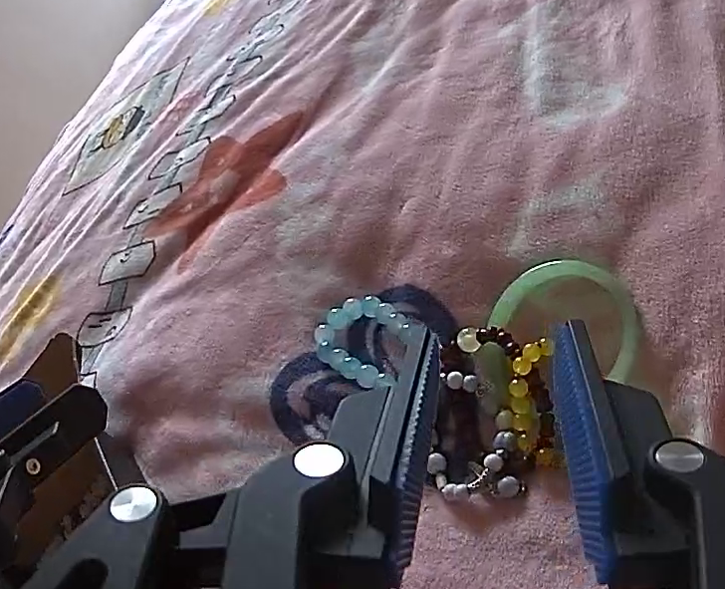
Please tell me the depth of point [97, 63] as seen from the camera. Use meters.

I'd say 1.842 m.

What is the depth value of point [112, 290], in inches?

Its depth is about 20.6 in.

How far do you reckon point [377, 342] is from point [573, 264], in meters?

Just about 0.111 m.

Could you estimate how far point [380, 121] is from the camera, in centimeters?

43.0 cm.

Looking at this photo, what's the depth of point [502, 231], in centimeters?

Its depth is about 30.8 cm.

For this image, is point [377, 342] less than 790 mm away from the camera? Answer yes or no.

Yes

